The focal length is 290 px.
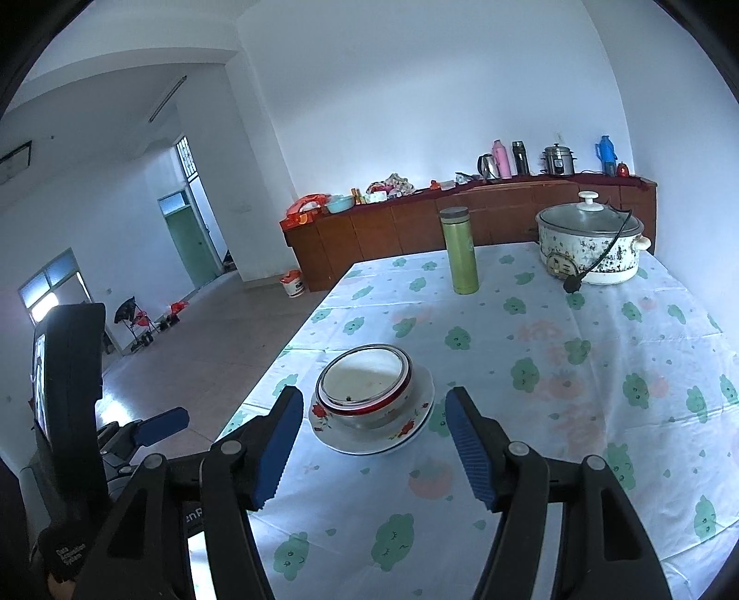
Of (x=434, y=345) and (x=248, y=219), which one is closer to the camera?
(x=434, y=345)

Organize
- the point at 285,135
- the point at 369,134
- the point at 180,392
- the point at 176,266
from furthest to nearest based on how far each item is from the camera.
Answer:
1. the point at 176,266
2. the point at 285,135
3. the point at 369,134
4. the point at 180,392

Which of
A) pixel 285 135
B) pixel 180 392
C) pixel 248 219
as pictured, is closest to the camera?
pixel 180 392

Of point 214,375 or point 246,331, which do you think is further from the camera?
point 246,331

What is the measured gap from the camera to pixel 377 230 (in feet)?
8.295

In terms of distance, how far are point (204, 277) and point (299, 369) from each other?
641.7 centimetres

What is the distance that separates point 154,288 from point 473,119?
5.830 m

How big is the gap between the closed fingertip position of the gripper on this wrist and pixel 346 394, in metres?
0.216

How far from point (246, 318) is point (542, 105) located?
3.836 m

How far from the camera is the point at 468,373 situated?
41.3 centimetres

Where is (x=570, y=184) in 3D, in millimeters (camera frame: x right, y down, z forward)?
(1543, -1045, 1635)

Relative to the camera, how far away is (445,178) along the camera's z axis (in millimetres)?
2387

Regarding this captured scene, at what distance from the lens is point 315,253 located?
2.892 meters

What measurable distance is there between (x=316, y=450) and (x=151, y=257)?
19.554 ft

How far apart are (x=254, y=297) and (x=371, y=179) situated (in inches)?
87.96

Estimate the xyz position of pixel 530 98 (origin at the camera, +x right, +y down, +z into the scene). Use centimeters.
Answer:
(139.2, -193.2, 163.0)

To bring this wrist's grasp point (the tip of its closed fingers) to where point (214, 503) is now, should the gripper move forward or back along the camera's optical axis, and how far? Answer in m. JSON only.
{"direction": "back", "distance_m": 0.077}

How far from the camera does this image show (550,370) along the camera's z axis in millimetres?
357

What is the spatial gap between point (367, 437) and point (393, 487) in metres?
0.076

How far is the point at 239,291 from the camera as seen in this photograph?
4.167 m

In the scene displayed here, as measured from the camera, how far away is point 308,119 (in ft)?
8.124

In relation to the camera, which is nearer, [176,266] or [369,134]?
[369,134]

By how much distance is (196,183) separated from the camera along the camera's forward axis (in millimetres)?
4954

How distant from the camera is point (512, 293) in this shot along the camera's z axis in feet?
1.828

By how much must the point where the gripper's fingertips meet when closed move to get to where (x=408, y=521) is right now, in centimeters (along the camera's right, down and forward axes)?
(3.8, 18.4, 11.9)

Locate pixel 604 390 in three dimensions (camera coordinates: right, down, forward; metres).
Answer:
(0.323, 0.101, 0.286)

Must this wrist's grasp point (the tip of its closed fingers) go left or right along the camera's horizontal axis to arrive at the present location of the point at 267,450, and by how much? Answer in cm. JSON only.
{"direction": "left", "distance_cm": 3.4}
